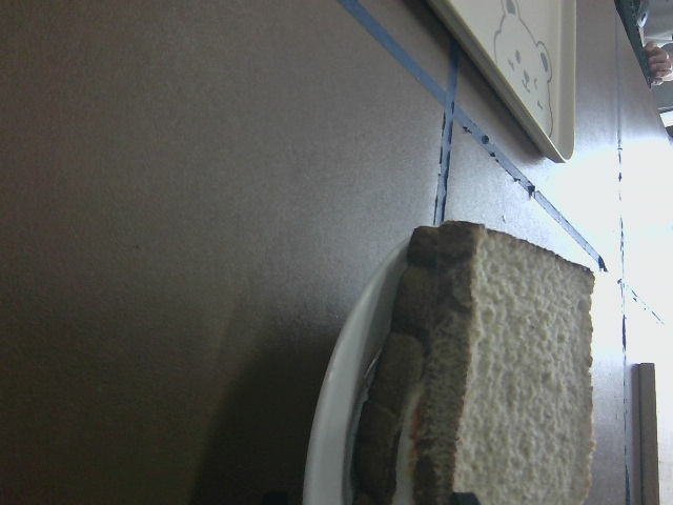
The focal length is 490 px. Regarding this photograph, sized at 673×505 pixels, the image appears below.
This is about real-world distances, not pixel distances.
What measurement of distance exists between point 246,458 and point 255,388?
0.87 inches

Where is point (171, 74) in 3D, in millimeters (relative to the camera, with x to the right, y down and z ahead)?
(-51, -56, 152)

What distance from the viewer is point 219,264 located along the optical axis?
15.9cm

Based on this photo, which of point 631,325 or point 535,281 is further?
point 631,325

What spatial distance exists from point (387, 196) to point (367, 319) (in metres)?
0.087

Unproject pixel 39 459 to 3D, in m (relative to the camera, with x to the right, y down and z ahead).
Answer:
(-0.071, 0.049, 0.117)

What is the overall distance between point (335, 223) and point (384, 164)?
4.7 cm

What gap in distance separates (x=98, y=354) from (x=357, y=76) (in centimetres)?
15.8

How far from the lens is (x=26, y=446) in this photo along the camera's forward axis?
11.5cm

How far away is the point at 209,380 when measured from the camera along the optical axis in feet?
0.501

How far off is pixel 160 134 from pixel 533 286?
0.141m

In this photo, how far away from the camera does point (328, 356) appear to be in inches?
7.59

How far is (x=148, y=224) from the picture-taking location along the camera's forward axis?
0.467 feet

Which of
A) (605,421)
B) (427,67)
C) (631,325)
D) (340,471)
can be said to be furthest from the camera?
(631,325)

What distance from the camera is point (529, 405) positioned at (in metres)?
0.179

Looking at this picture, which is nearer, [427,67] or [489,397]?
[489,397]

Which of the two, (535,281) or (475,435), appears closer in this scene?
(475,435)

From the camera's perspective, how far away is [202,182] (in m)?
0.157

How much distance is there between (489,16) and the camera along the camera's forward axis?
13.24 inches

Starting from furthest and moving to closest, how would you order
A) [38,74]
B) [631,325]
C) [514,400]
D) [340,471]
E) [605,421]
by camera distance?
[631,325] > [605,421] > [514,400] > [340,471] > [38,74]

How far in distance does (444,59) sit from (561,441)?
21.0 centimetres

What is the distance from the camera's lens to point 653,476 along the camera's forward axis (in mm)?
545

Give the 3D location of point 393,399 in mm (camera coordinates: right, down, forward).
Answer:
(18, 46, 158)
